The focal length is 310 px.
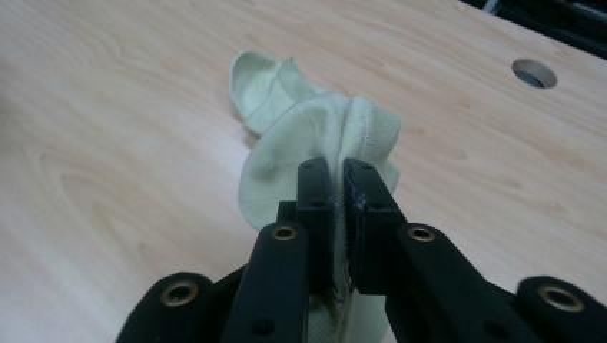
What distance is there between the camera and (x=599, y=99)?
34.0cm

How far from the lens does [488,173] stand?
10.71 inches

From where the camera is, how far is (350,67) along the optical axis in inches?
13.08

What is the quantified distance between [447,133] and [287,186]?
21.8 centimetres

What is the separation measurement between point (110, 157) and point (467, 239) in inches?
11.35

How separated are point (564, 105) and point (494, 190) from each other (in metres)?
0.16

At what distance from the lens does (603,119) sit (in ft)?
1.06

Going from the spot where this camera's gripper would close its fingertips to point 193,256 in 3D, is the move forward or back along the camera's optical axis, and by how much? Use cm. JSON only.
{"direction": "forward", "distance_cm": 10.2}

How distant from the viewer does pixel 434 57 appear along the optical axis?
1.160 ft

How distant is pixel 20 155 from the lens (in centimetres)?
24.4

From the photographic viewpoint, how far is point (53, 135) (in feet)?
0.84

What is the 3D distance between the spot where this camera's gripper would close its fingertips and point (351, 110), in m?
0.03

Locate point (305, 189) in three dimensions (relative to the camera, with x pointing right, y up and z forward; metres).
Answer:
(0.001, -0.005, 0.084)

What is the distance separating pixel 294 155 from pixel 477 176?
0.693 feet

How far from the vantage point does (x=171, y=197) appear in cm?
23.6

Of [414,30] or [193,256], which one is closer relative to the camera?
[193,256]

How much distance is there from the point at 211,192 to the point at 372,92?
0.612ft

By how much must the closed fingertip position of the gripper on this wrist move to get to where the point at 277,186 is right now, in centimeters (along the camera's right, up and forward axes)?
(-2.0, 0.0, 2.2)

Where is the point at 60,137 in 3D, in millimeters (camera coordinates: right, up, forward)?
(-200, 28, 256)

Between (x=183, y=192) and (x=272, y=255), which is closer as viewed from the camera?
(x=272, y=255)

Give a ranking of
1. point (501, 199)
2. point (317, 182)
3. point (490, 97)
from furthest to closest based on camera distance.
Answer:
point (490, 97) > point (501, 199) > point (317, 182)

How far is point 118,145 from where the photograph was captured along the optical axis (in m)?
0.26

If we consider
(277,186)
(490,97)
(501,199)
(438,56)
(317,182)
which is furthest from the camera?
(438,56)

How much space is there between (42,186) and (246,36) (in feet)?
0.79

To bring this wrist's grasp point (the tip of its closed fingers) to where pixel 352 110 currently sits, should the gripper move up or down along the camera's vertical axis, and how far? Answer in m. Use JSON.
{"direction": "up", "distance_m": 0.028}

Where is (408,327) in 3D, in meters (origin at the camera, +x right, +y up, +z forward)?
(0.022, -0.033, 0.065)

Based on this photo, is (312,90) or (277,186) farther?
(312,90)
